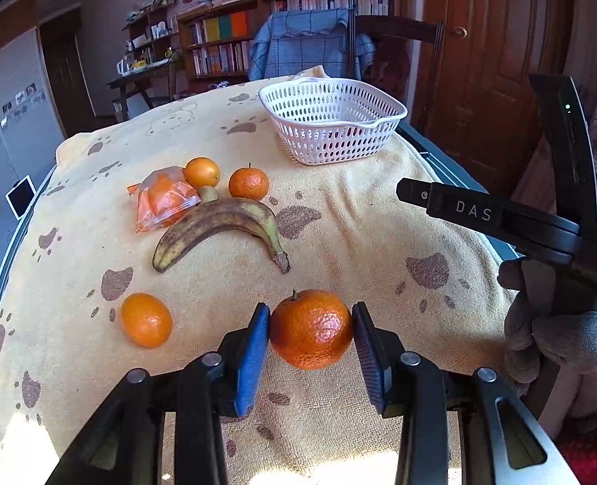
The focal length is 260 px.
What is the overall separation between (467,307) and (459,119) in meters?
1.448

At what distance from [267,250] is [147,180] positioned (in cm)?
14.9

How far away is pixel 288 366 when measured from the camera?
6.24 inches

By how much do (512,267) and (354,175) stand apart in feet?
0.673

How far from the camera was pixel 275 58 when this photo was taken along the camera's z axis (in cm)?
109.2

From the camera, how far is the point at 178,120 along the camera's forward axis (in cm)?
42.8

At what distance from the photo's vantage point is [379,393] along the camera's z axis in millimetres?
65

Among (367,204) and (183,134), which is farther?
(183,134)

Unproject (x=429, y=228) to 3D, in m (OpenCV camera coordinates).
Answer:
(0.129, -0.014, 0.237)

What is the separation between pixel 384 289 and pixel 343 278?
0.113 ft

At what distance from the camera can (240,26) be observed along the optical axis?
125.5cm

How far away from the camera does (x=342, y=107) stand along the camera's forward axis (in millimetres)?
369

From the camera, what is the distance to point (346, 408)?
13.7cm

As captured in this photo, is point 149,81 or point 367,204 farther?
point 149,81

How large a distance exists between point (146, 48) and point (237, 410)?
118.74 inches

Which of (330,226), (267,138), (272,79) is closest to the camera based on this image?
(330,226)

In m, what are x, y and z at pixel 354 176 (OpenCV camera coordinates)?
(0.064, -0.076, 0.292)

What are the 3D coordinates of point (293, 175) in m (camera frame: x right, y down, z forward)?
(-0.006, -0.078, 0.298)

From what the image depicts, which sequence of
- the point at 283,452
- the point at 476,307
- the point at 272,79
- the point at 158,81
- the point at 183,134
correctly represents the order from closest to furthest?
the point at 283,452 < the point at 476,307 < the point at 183,134 < the point at 272,79 < the point at 158,81

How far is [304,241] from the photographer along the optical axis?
0.233 m

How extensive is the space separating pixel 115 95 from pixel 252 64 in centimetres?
300.7

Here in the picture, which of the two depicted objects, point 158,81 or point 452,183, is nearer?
point 452,183

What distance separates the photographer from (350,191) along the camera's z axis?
272 mm
